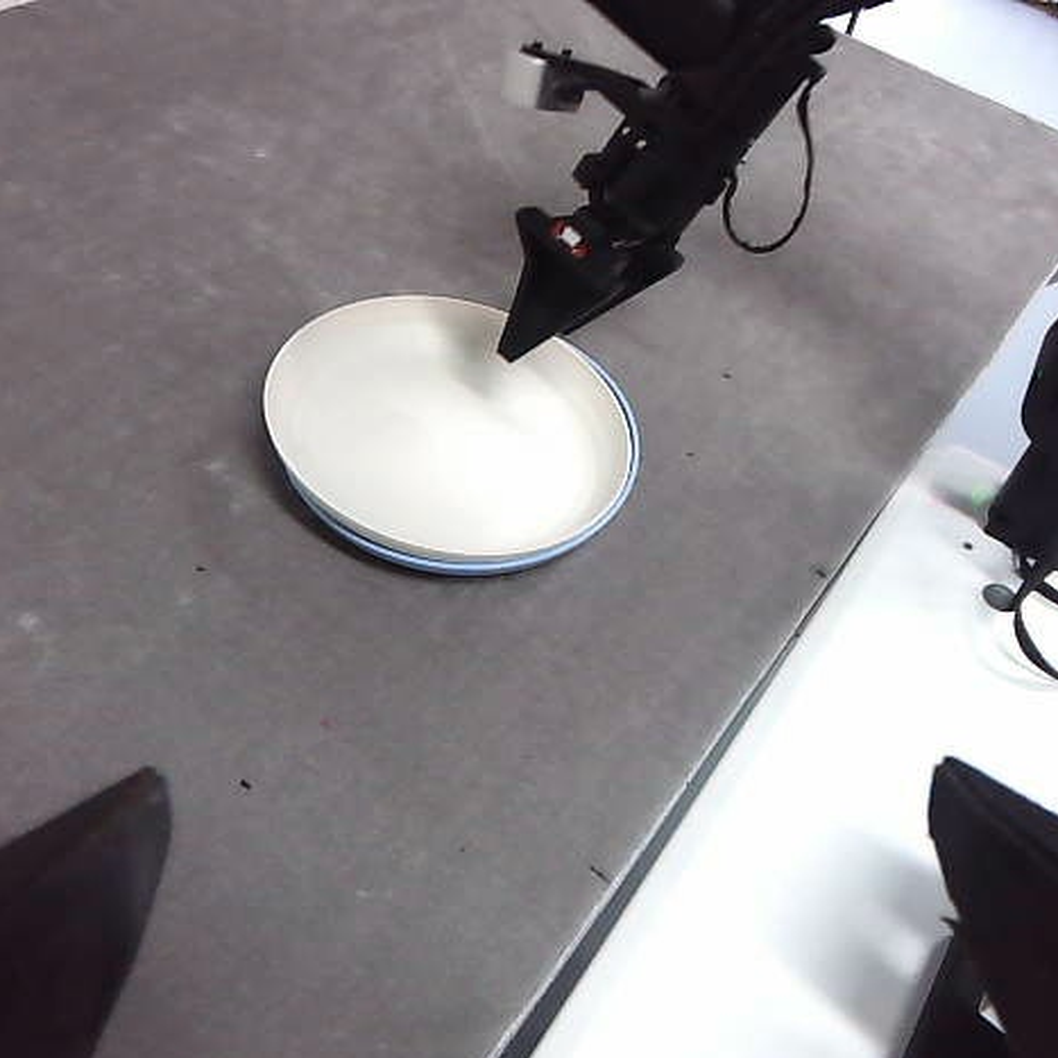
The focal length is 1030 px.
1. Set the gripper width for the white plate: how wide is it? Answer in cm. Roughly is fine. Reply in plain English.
Width-wise, the white plate comes in at 20 centimeters.
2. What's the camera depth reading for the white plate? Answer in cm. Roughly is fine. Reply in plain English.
The range from the camera to the white plate is 58 centimeters.
